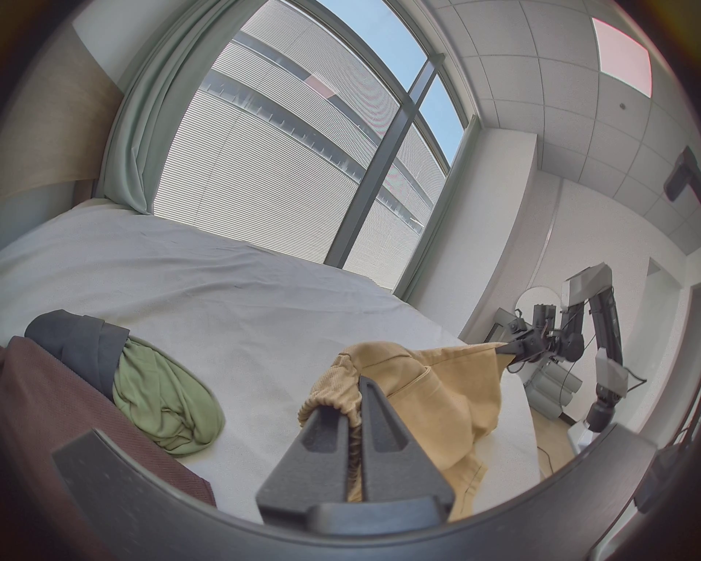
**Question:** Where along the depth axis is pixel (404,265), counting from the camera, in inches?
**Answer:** That's 84.8 in.

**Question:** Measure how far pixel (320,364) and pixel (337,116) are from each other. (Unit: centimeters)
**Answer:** They're about 146.9 cm apart.

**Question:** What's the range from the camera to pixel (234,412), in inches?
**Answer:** Roughly 7.2 in.

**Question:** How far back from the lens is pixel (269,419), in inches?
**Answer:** 7.8 in from the camera.

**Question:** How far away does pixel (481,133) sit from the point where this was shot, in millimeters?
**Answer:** Close to 1820 mm.

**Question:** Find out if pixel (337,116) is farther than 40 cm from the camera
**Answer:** Yep.

